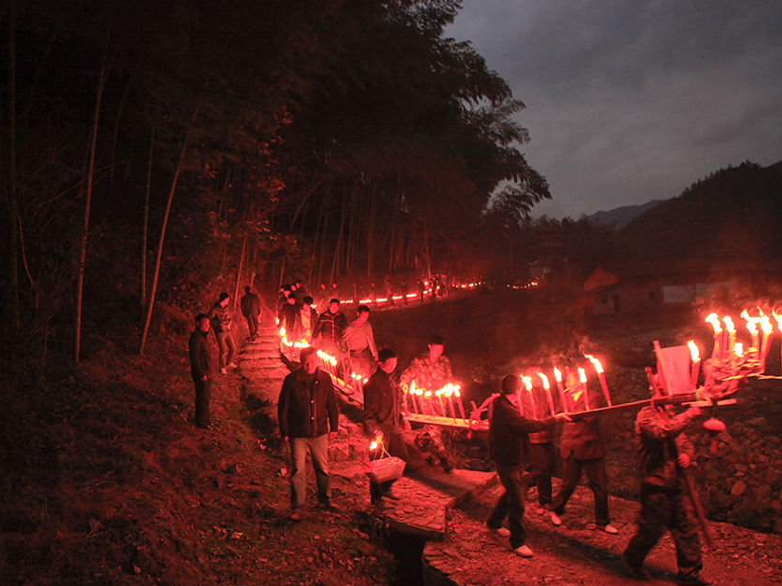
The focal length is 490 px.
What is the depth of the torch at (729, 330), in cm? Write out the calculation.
Edges: (728, 315), (731, 350)
Physical span: about 30.7 cm
Apparent span = sqrt((731 - 728)^2 + (350 - 315)^2) = 35 px
Depth = focal length * physical span / apparent span = 490 * 30.7 / 35 = 429.8 cm
